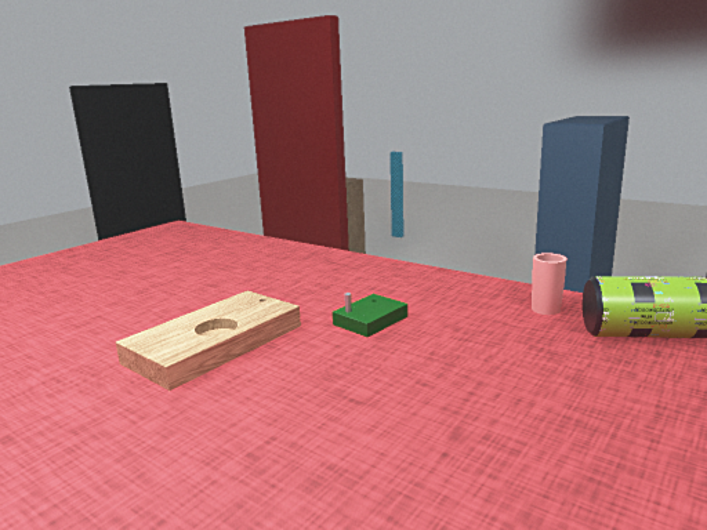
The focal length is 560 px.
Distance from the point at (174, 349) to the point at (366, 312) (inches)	8.7 inches
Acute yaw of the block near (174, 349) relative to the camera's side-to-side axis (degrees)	51°
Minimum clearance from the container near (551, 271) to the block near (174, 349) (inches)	11.3 inches
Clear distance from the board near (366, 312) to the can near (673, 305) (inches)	7.9 inches
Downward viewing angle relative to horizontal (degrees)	18°
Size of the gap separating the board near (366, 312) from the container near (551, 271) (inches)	6.1 inches
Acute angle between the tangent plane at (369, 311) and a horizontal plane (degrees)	0°
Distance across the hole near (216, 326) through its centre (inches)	1.9 inches
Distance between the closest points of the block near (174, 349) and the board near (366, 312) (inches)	1.5 inches
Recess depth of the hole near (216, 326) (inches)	0.5 inches
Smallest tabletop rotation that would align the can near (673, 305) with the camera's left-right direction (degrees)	7°
